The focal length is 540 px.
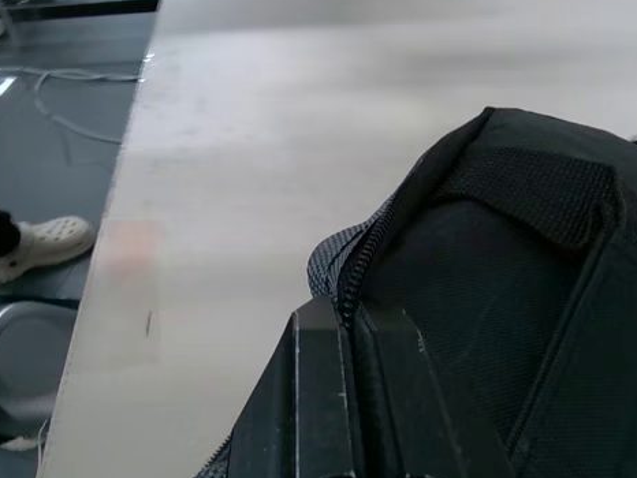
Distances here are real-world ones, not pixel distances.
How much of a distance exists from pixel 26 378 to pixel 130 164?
0.194m

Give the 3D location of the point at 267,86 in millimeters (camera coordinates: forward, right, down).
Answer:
(324, -31, -90)

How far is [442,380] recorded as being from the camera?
68mm

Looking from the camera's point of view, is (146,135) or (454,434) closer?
(454,434)

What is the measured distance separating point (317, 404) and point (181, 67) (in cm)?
31.2

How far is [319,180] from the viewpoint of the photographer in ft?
0.906

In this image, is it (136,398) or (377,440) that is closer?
(377,440)

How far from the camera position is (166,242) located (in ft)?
0.819

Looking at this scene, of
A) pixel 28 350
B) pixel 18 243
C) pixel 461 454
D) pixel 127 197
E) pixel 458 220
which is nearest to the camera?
pixel 461 454

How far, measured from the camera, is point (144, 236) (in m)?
0.251

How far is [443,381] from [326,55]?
0.307 metres

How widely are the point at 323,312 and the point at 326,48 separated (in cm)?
29.8

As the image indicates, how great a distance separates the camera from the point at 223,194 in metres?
0.269

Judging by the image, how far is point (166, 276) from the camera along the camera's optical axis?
0.778ft

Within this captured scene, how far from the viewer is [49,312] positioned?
38.9 cm

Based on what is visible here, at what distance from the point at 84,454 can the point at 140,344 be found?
4.6cm

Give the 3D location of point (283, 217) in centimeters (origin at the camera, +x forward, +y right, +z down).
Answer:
(26.0, -1.7, -1.0)

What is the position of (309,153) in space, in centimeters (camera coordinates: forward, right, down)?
(28.9, -0.5, -4.5)

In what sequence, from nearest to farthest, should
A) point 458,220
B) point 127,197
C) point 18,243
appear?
point 458,220 → point 127,197 → point 18,243

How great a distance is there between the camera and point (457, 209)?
132 mm

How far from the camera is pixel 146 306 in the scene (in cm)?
22.8

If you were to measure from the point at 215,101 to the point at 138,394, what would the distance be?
0.179 metres

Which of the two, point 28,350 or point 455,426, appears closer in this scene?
point 455,426
